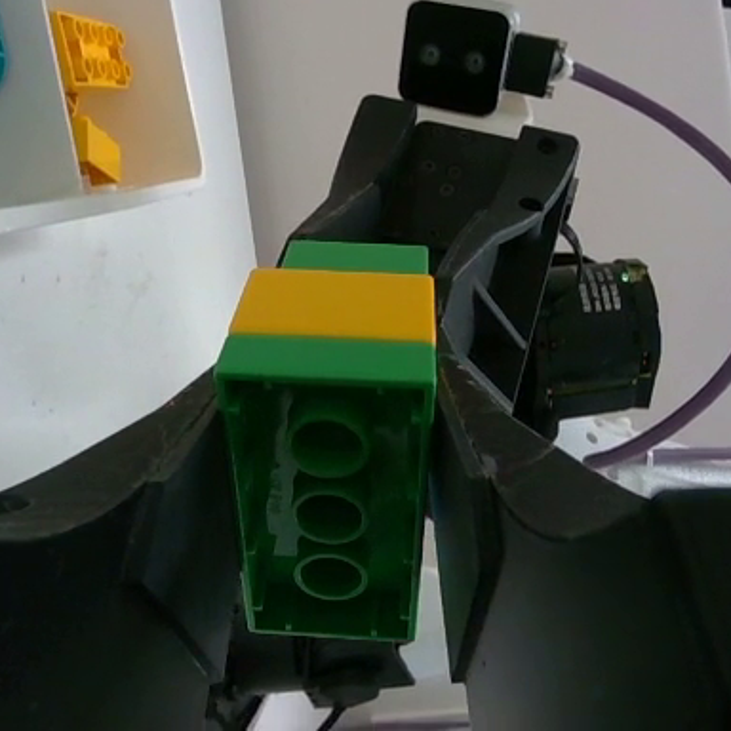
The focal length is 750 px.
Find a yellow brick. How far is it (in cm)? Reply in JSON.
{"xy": [286, 301], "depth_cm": 12.5}
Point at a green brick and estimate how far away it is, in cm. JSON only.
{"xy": [328, 415], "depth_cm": 11.1}
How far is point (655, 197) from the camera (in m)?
0.82
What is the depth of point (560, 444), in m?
0.37
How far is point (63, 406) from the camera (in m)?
0.40
